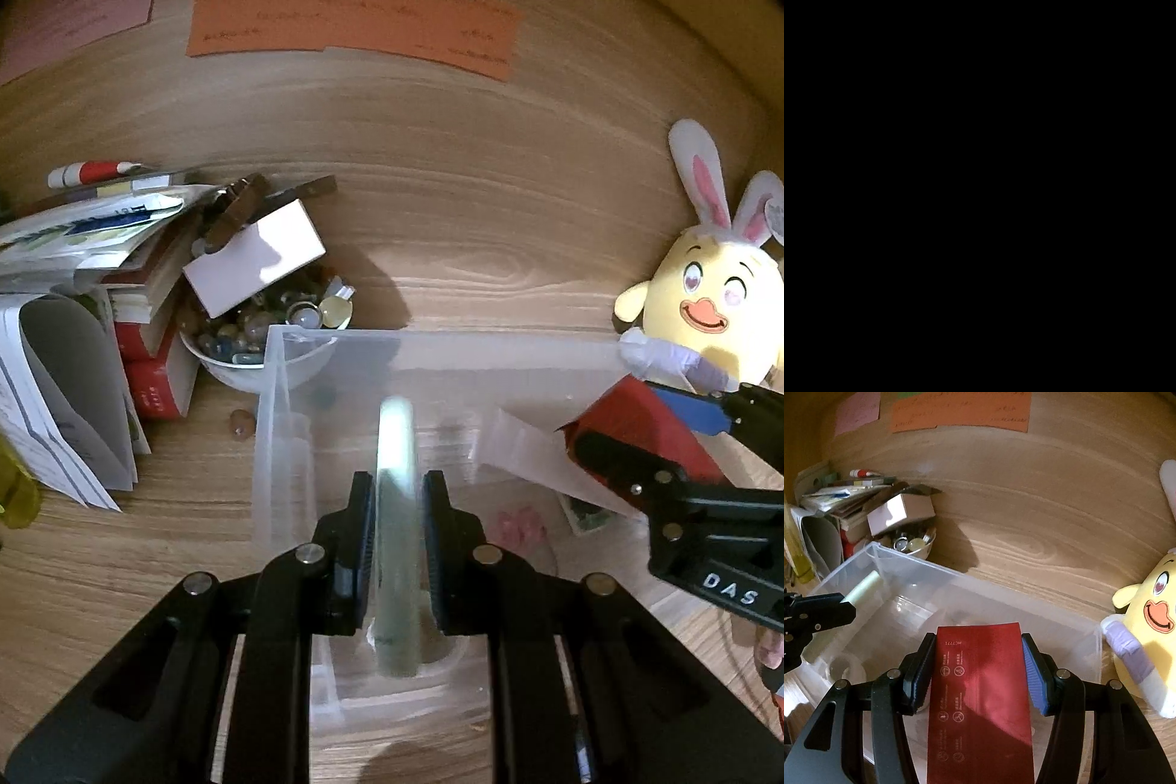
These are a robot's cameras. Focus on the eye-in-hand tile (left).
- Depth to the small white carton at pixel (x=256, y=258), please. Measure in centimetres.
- Approximately 17.4 cm
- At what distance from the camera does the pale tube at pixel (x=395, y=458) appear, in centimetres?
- Approximately 12.4 cm
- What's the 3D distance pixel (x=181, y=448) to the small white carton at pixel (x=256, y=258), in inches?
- Approximately 4.7 in
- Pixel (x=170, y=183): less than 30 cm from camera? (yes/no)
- Yes
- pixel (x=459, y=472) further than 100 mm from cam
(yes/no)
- Yes
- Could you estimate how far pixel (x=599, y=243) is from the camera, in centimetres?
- Approximately 28.2 cm
